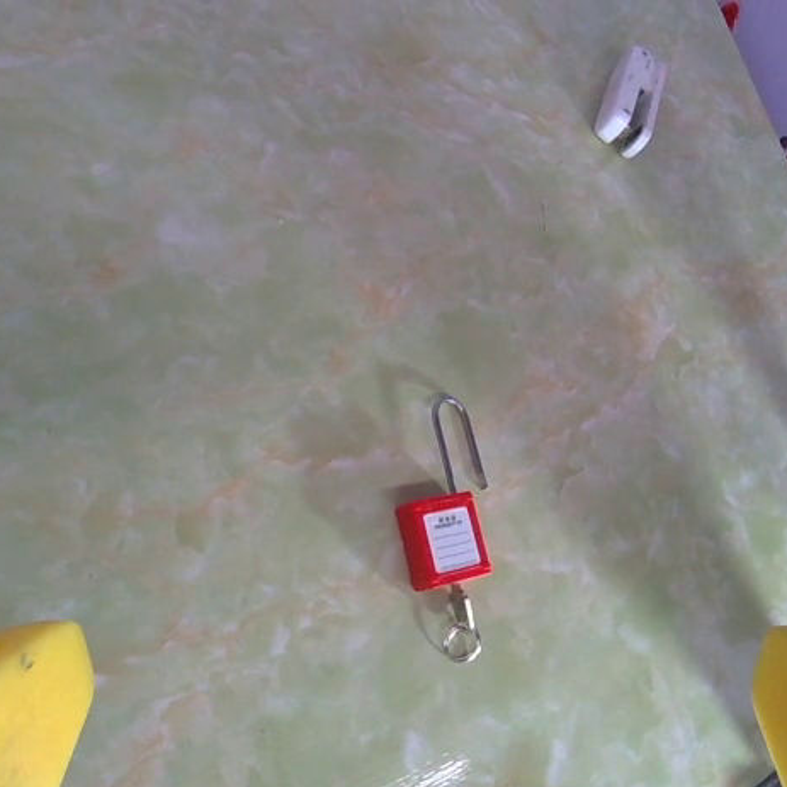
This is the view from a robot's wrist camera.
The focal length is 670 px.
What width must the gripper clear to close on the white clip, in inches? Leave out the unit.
1.7
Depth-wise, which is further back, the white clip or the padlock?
white clip
